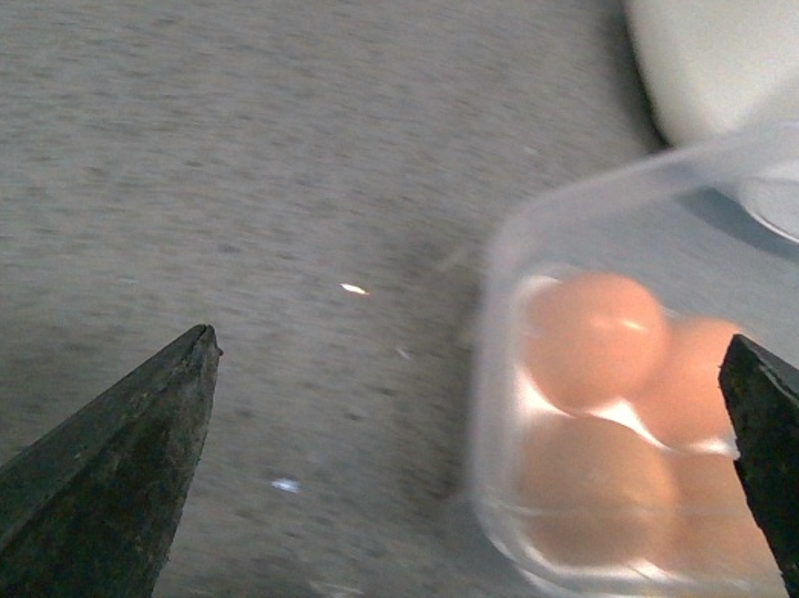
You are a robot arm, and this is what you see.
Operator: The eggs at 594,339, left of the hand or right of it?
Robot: right
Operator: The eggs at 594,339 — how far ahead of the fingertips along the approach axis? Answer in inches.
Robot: 2.2
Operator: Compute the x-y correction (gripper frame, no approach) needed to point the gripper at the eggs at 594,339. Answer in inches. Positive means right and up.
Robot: (1.6, -1.7)
